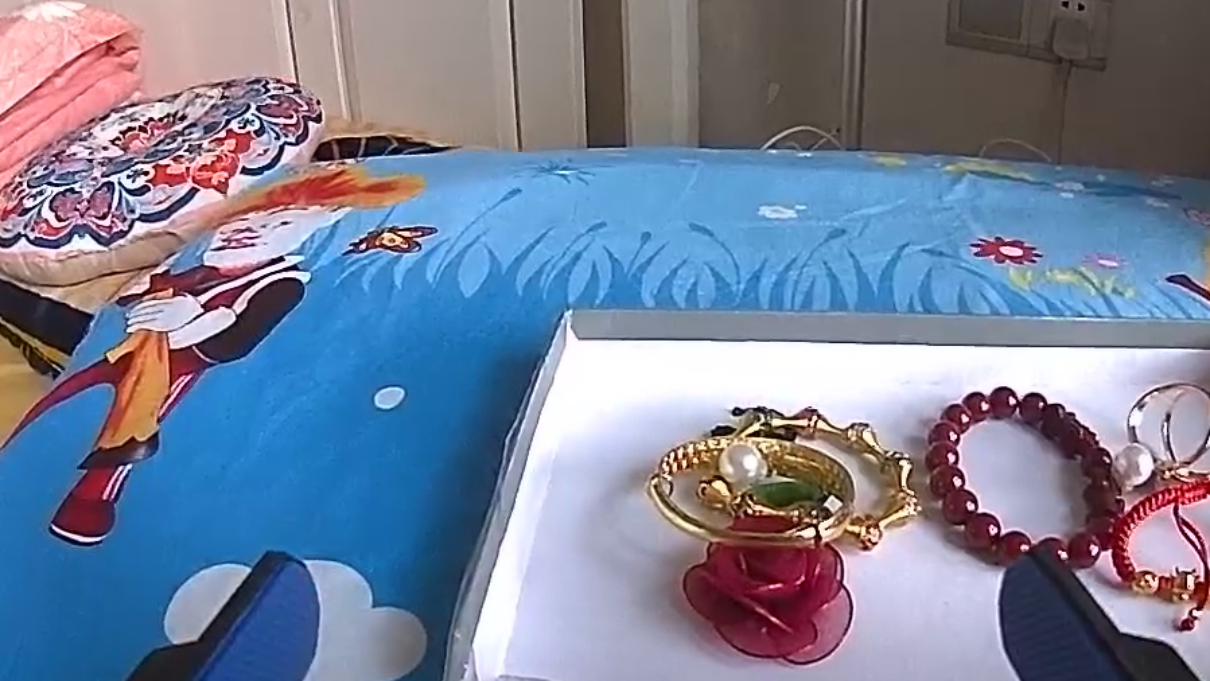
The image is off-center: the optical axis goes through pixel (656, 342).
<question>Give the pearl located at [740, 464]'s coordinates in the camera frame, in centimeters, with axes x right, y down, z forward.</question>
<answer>2.5, 4.3, 25.5</answer>
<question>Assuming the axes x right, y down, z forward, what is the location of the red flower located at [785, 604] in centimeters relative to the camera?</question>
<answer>3.3, 7.3, 20.8</answer>
